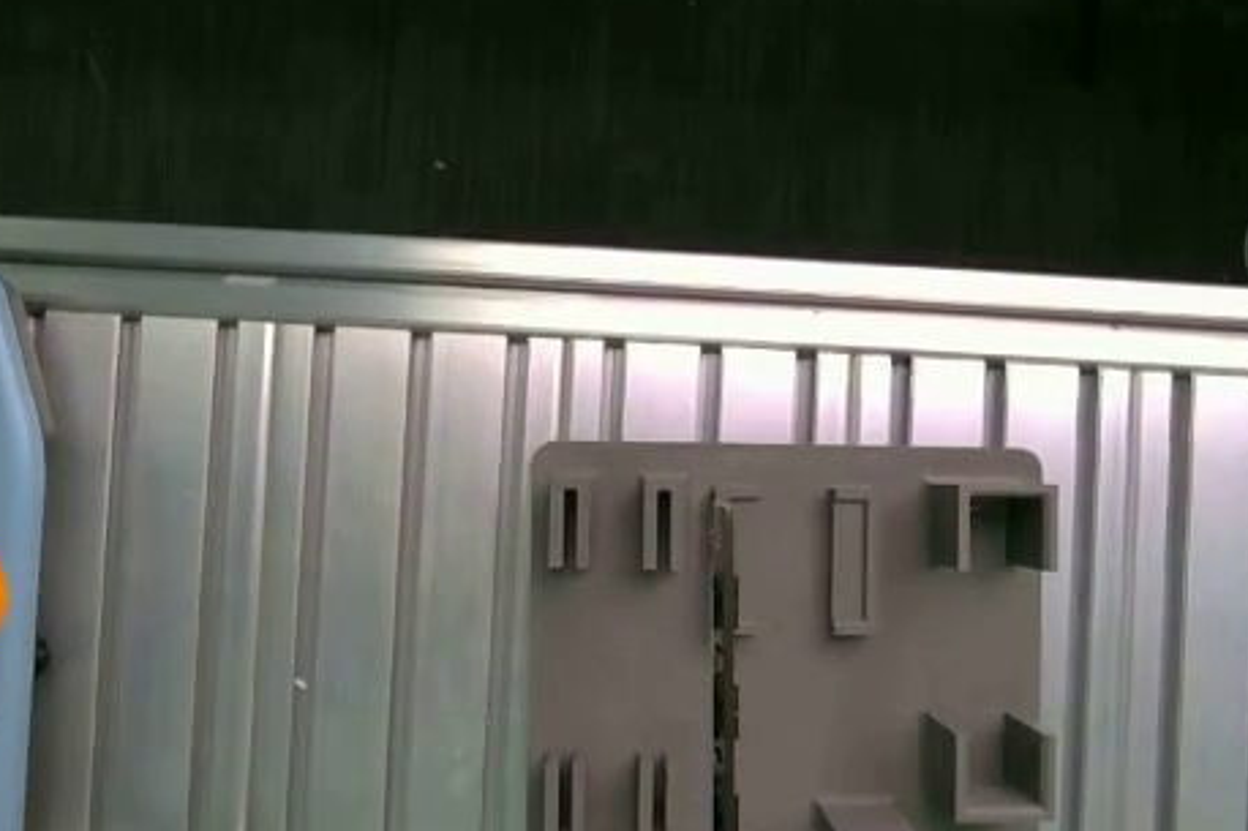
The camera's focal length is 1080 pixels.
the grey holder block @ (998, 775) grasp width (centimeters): 4.9
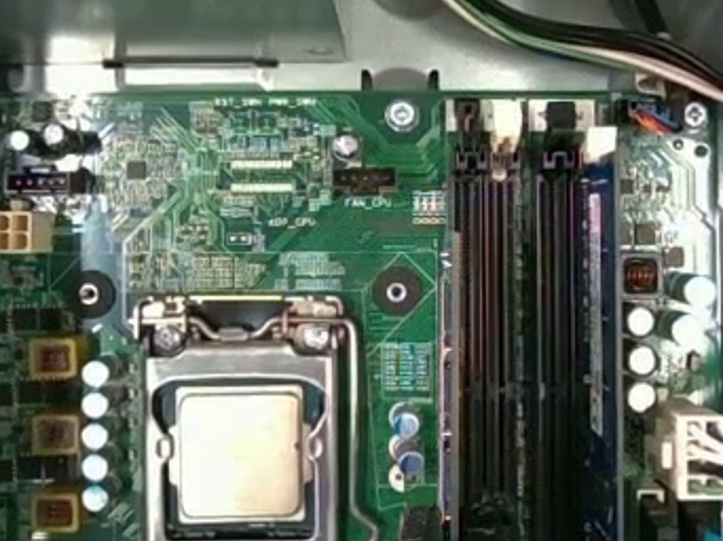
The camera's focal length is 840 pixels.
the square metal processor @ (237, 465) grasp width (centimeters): 3.0
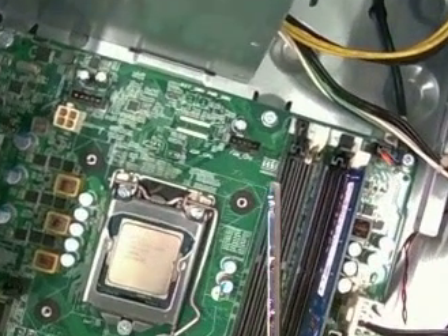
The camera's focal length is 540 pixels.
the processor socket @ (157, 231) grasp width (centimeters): 4.9
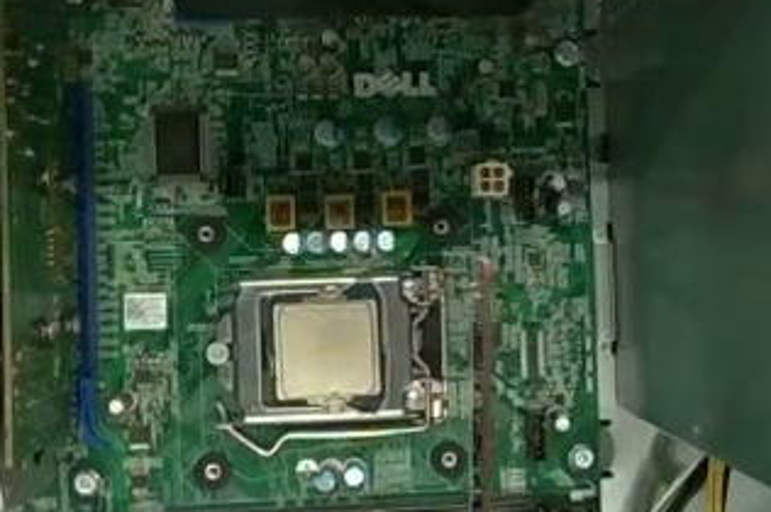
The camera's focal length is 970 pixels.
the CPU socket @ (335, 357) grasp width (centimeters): 4.8
